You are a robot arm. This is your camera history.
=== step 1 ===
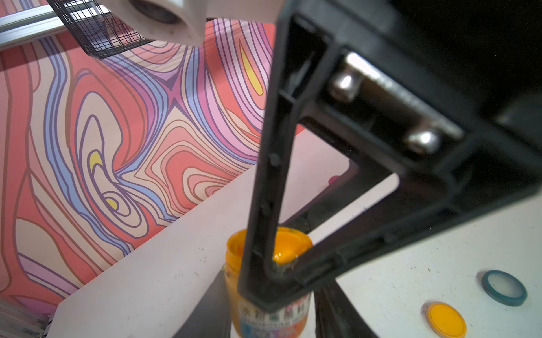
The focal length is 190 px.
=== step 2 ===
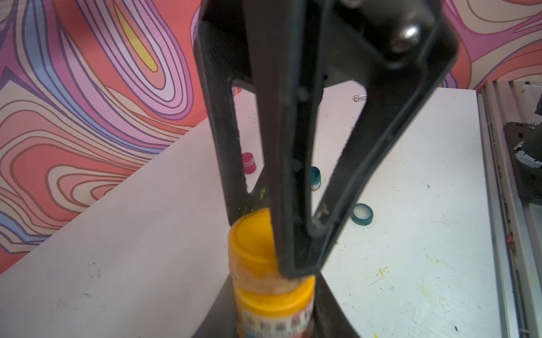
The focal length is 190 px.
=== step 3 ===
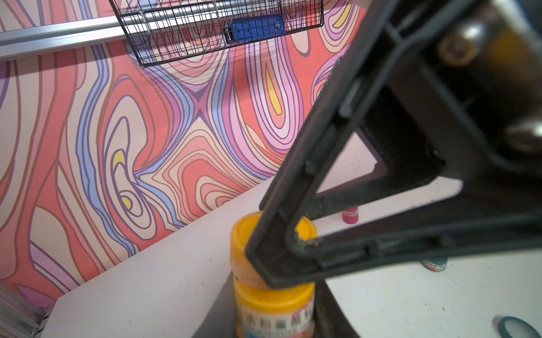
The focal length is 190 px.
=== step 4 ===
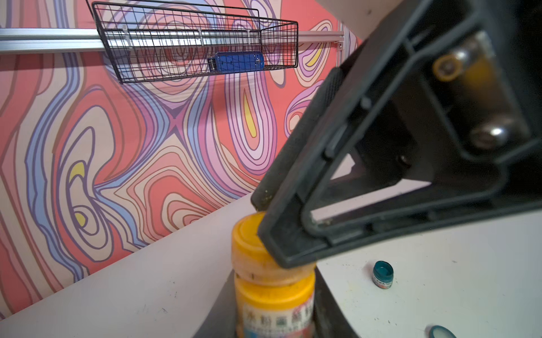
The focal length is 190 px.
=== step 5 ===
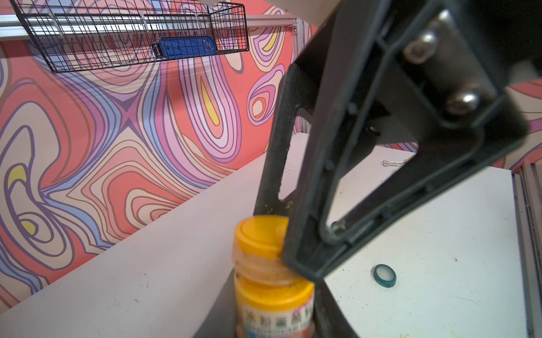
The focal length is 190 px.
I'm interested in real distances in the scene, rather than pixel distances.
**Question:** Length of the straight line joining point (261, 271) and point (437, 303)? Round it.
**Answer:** 15 in

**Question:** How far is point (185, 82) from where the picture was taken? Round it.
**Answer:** 22 in

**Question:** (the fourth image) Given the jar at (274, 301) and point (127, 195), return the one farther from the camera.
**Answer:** point (127, 195)

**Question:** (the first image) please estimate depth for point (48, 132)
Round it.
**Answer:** 15 in

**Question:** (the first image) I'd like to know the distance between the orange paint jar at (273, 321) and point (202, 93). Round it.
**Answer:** 21 in

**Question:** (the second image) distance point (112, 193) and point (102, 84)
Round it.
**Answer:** 9 in

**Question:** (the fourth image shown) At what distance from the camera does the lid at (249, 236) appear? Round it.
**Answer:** 3 in

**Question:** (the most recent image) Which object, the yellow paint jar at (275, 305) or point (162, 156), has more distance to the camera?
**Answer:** point (162, 156)

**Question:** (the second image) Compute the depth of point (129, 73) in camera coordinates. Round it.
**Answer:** 18 in

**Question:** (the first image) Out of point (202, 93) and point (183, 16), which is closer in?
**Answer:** point (183, 16)

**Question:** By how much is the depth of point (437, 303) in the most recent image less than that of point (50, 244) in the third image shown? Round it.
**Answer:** 5 in

